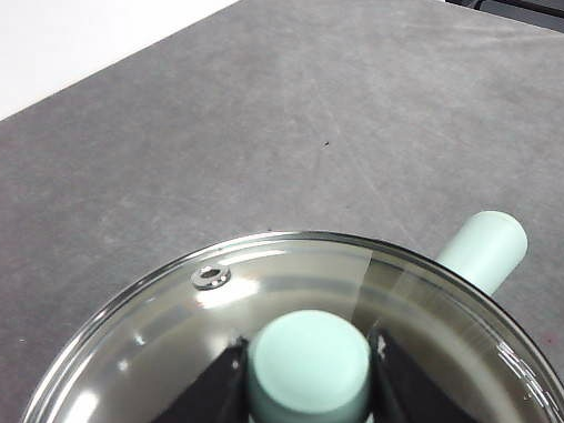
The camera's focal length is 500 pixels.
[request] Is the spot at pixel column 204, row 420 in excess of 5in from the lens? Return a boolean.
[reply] False
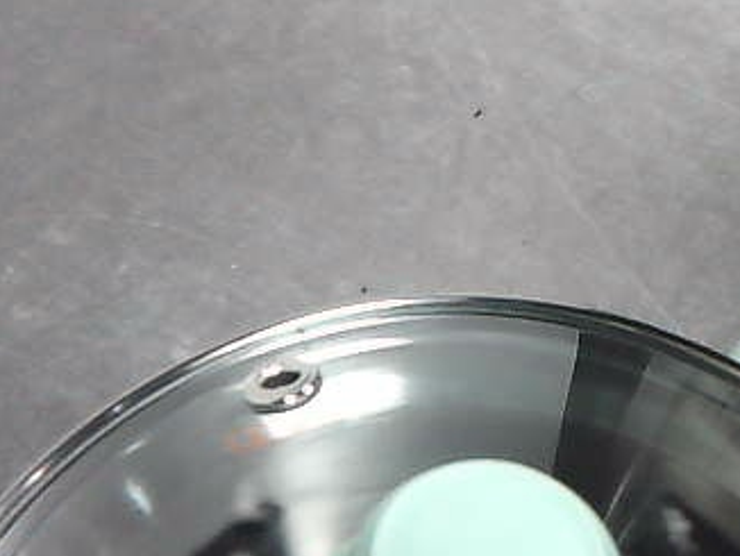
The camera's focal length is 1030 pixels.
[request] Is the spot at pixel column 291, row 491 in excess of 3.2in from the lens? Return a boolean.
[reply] True
